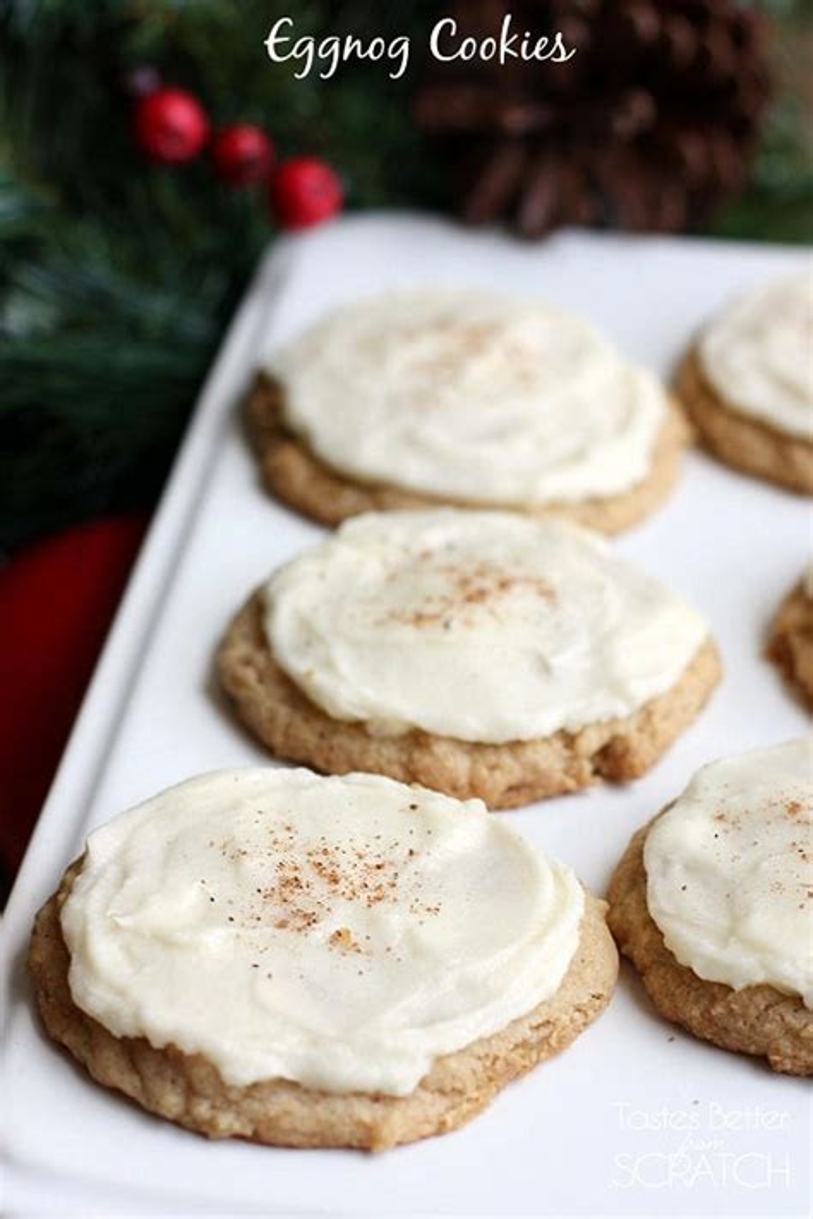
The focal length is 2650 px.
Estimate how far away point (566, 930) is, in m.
0.361
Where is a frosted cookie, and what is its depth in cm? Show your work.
Pixel: (314, 960)
Endpoints: (31, 955), (613, 966)
Span in pixels = sqrt((613 - 31)^2 + (966 - 955)^2) = 582 px
Real span: about 7.7 cm
Distance from the camera = focal length * real span / span in pixels = 2650 * 7.7 / 582 = 35.1 cm
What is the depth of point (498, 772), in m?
0.395
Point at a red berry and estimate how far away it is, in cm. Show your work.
Pixel: (170, 126)
Endpoints: (150, 93), (191, 160)
Span in pixels = sqrt((191 - 150)^2 + (160 - 93)^2) = 79 px
Real span: about 1.5 cm
Distance from the camera = focal length * real span / span in pixels = 2650 * 1.5 / 79 = 50.3 cm
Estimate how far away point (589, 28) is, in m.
0.518
